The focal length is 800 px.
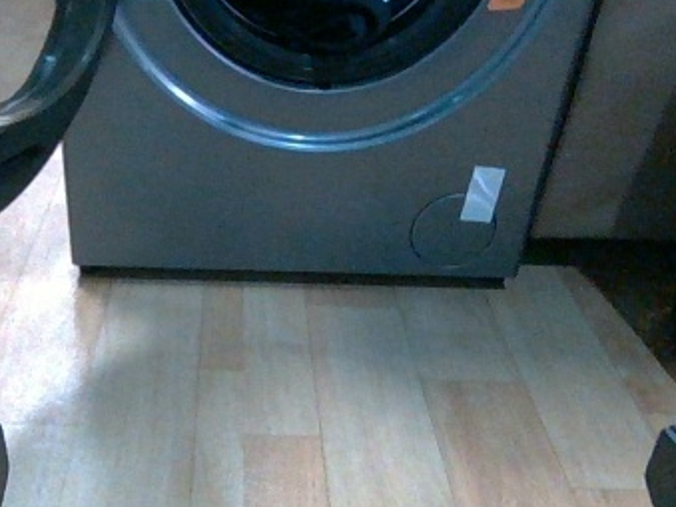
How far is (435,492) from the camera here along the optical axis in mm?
834

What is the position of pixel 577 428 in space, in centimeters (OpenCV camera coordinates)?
(27.7, 20.5, 95.3)

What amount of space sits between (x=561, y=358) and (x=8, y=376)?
695 mm

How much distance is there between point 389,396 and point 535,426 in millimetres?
170

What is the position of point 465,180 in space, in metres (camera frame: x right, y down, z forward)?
(0.165, -0.094, 1.080)

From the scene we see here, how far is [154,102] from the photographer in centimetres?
95.7

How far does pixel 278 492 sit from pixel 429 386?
25.9 cm

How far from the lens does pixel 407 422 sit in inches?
36.30

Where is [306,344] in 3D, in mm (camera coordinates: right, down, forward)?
(-42, 117, 1020)

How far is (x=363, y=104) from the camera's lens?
0.998 metres

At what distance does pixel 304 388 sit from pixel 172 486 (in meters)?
0.218

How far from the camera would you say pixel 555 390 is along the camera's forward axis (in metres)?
1.009

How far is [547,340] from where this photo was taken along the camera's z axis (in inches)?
43.10

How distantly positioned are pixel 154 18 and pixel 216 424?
463 millimetres

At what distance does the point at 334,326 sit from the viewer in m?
1.057

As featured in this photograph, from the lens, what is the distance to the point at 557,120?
1.063 m

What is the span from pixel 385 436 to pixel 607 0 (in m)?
0.572

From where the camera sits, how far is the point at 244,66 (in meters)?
0.958
